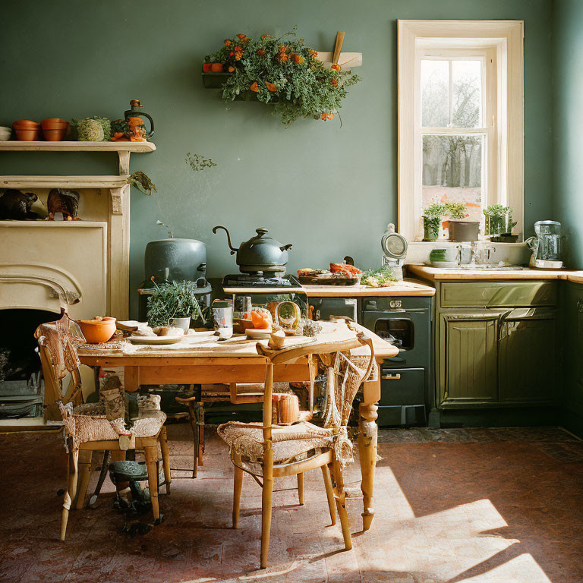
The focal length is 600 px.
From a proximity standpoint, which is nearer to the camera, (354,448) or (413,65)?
(354,448)

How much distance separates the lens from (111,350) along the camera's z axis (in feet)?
8.12

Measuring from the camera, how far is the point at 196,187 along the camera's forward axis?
438 cm

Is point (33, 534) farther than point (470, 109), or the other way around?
point (470, 109)

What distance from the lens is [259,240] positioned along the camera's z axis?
13.1ft

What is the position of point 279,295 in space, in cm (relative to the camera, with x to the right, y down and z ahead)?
(-8, 3, 384)

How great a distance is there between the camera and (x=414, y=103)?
4.46 m

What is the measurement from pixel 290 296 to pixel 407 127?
5.40 feet

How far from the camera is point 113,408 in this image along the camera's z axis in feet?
8.41

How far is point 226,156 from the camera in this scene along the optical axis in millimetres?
4387

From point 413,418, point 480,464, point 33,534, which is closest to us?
point 33,534

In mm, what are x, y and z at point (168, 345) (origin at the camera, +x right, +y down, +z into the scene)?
(-532, 234, 2568)

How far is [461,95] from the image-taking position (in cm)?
464

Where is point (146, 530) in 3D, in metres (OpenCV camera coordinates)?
(-0.62, 1.01, 2.52)

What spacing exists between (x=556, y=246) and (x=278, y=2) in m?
2.68

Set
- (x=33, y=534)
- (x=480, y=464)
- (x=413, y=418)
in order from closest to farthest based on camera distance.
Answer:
(x=33, y=534) → (x=480, y=464) → (x=413, y=418)

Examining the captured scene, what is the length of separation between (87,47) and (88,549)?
344 cm

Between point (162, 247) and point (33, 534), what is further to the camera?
point (162, 247)

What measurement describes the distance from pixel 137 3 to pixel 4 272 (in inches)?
84.6

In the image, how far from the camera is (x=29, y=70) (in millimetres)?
4266

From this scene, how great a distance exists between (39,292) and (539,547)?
3517 millimetres

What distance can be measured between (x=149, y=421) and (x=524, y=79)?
3.74m

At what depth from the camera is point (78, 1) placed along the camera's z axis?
427 centimetres
